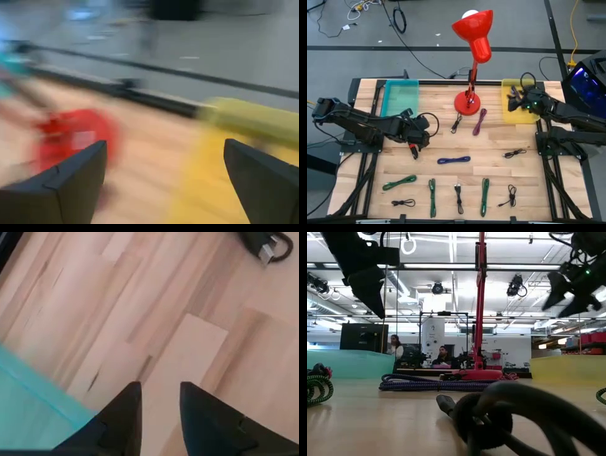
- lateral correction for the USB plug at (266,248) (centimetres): 9.5 right
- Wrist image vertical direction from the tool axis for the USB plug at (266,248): up
